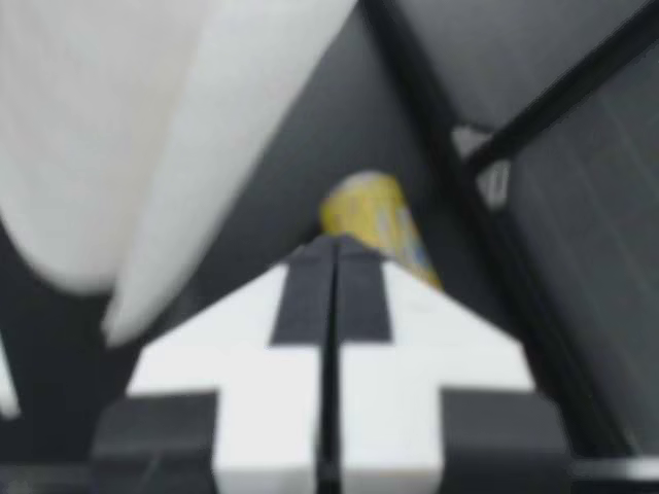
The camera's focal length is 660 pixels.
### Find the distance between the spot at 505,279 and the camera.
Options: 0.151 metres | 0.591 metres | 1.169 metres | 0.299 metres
0.591 metres

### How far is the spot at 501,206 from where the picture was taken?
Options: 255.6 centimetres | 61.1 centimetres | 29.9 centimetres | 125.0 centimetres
61.1 centimetres

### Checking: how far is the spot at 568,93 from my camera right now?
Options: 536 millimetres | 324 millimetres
536 millimetres

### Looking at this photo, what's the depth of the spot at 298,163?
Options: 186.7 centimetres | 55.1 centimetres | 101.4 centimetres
55.1 centimetres

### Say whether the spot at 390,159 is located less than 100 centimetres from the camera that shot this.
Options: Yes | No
Yes

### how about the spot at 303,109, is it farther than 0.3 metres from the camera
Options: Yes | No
Yes

